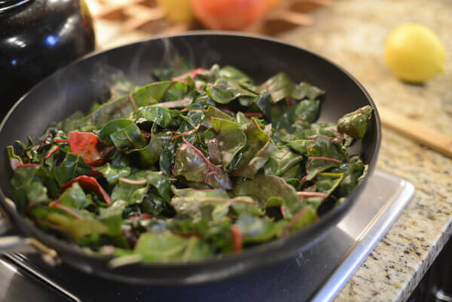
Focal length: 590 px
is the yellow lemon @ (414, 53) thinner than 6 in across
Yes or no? yes
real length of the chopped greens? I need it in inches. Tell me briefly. Measured along its longest side, the chopped greens is about 10.4 in.
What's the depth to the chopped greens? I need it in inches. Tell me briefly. From the lens, the chopped greens is about 17.2 in away.
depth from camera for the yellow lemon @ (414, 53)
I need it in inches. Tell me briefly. The camera is separated from the yellow lemon @ (414, 53) by 25.4 in.
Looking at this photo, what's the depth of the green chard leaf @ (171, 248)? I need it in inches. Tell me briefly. The range from the camera to the green chard leaf @ (171, 248) is 14.9 in.
